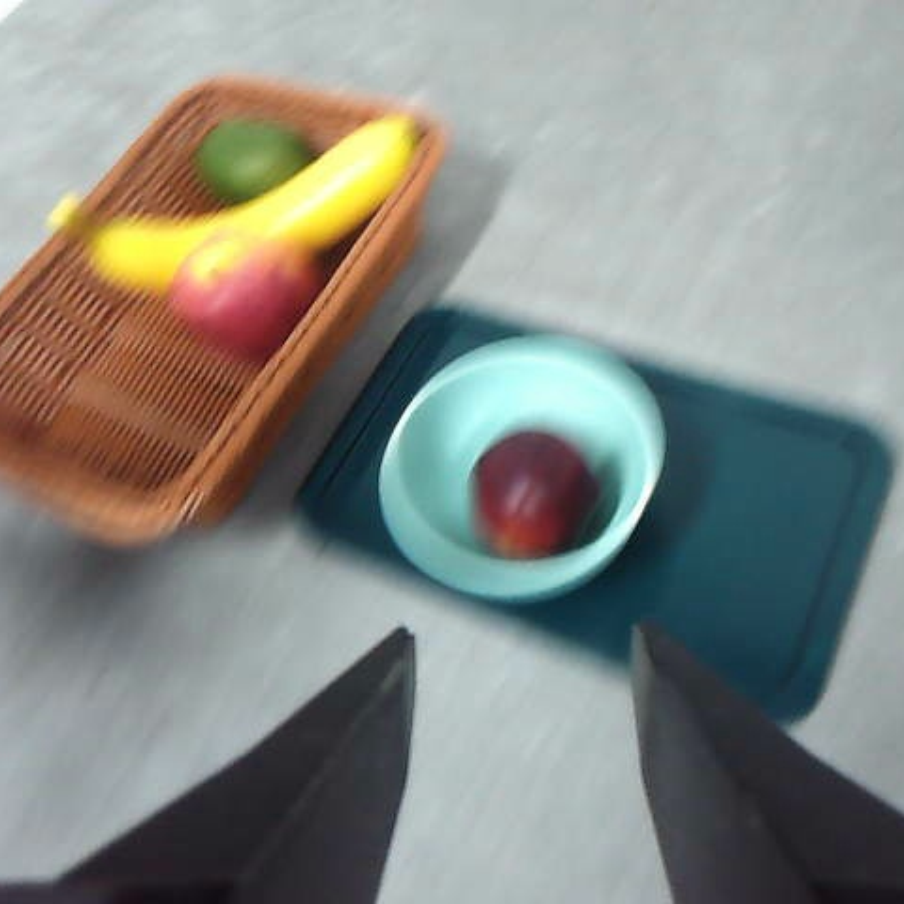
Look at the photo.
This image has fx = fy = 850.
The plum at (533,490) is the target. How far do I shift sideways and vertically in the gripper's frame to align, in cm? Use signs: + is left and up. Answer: [-0.6, -7.6]
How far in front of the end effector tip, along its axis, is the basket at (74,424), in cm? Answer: 35.3
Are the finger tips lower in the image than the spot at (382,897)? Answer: no
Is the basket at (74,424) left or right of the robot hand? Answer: left
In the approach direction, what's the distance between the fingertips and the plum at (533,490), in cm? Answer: 22.8
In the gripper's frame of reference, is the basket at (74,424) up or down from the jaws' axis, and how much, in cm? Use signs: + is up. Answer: -9.0
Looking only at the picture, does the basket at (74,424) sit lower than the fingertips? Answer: no
